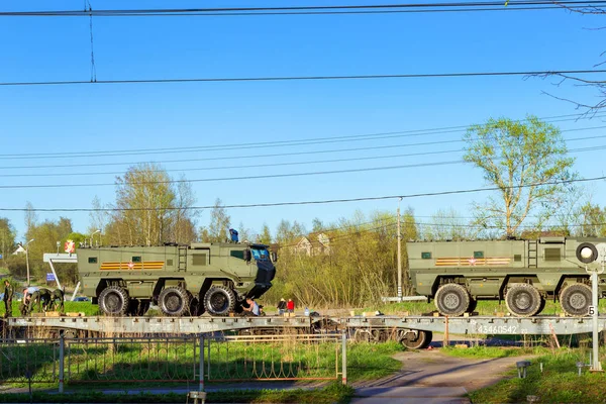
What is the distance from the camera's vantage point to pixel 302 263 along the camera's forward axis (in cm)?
4681

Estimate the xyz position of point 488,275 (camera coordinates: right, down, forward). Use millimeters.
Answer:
(6521, 2576, 26297)

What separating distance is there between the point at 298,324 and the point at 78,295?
4189 cm

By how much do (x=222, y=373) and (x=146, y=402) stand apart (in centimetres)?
400

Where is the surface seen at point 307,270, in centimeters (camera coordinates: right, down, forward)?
(28, 419, 4597)

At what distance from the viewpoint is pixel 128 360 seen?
19.6 meters

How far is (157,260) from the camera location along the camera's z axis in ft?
95.1

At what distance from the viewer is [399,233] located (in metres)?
45.5

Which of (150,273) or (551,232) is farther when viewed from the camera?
(551,232)

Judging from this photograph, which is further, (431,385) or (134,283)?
(134,283)

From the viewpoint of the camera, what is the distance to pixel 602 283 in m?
25.3

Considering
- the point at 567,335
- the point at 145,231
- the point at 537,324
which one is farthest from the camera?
the point at 145,231

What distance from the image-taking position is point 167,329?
24.1 meters

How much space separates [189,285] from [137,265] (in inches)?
91.6

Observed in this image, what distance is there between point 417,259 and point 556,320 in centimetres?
597

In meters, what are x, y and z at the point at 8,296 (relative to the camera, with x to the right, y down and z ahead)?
(-11.25, 3.61, 28.56)

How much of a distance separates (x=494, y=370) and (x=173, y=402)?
8.16m

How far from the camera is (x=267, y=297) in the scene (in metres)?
49.2

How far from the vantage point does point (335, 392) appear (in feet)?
46.0

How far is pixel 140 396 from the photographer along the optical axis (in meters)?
14.1

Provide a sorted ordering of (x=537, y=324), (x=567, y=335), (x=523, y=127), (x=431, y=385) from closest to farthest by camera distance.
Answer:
(x=431, y=385), (x=537, y=324), (x=567, y=335), (x=523, y=127)

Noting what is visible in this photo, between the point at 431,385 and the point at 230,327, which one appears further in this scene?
the point at 230,327

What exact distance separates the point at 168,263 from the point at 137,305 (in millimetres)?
2830
